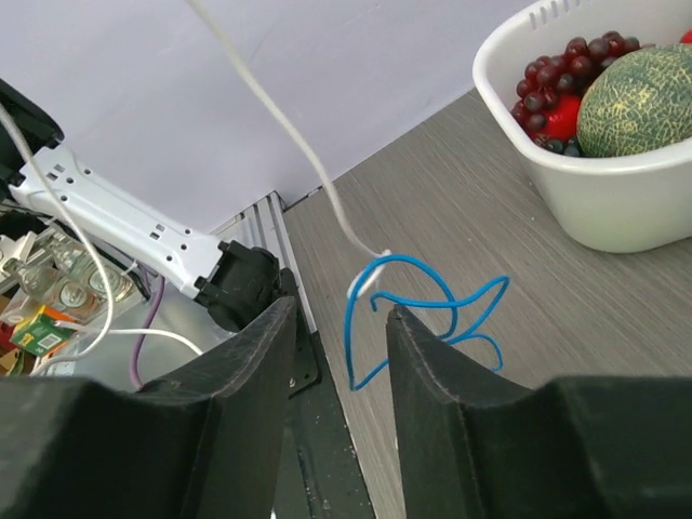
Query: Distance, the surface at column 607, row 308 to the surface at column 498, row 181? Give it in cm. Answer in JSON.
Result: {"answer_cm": 21.3}
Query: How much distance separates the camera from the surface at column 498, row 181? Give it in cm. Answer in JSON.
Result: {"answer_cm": 53.2}
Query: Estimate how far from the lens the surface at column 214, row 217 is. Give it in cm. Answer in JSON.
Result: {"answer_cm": 78.2}
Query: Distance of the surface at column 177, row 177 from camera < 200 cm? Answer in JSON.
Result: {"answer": true}
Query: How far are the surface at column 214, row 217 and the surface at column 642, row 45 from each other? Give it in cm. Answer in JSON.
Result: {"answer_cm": 67.2}
